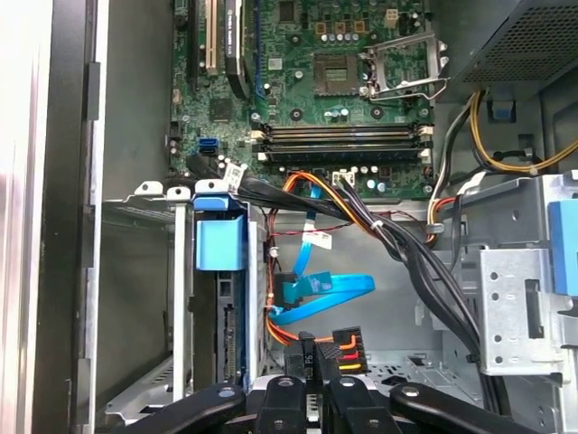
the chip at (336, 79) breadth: 1.6 inches
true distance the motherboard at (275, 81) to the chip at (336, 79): 2.3 inches
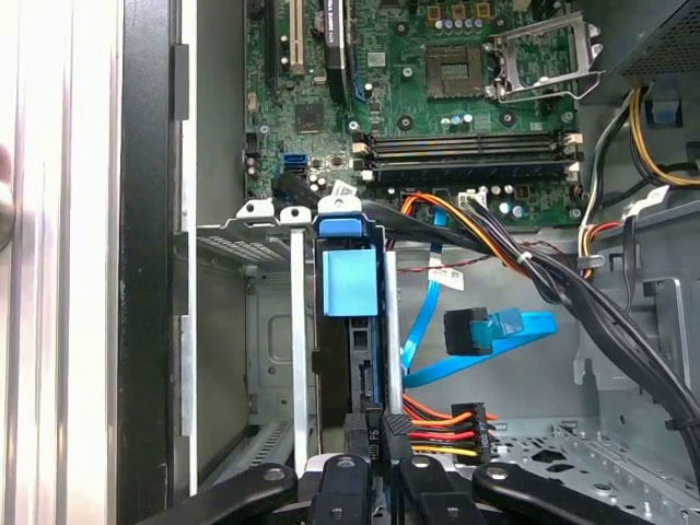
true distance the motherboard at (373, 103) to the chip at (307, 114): 1.9 inches
